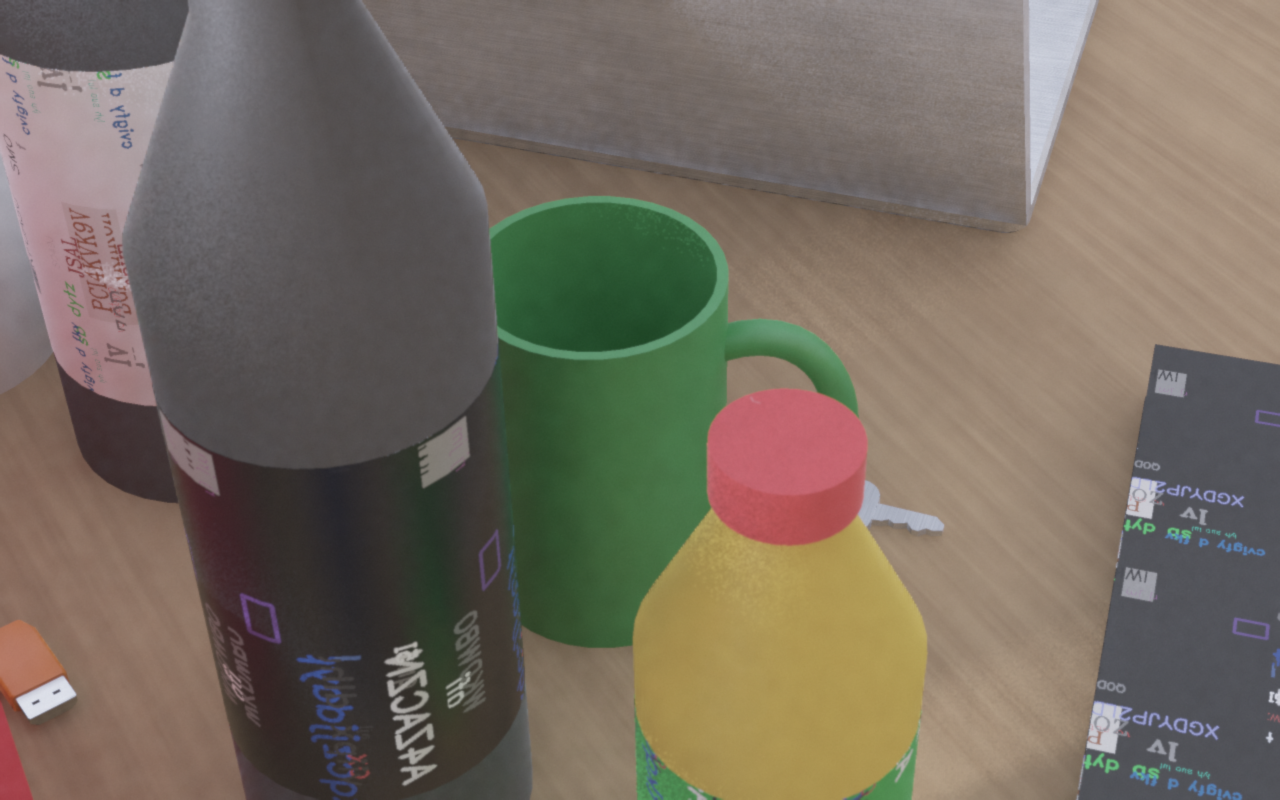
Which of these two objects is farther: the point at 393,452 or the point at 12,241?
the point at 12,241

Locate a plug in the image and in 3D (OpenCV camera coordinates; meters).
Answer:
[32, 674], at (-0.170, 0.077, 0.574)

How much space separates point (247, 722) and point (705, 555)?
150mm

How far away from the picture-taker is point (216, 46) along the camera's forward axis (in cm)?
38.8

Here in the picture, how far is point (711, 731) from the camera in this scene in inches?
15.84

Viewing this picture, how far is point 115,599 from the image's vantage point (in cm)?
60.6

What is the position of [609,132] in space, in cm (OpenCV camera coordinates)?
(-1.1, -9.7, 74.5)

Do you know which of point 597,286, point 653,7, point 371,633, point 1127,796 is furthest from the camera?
point 653,7

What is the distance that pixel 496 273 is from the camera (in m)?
0.566

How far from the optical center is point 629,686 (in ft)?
1.892

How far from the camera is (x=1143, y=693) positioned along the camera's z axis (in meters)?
0.542

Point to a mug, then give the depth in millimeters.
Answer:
[616, 410], 530 millimeters

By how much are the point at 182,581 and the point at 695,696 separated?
0.254 metres

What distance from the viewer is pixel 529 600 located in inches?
23.01

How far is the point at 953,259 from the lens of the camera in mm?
724

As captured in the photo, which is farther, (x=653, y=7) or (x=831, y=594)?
(x=653, y=7)

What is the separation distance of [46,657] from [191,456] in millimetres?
171

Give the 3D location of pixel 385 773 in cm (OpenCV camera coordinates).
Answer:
(-6.1, 8.9, 49.1)

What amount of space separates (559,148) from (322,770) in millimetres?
339
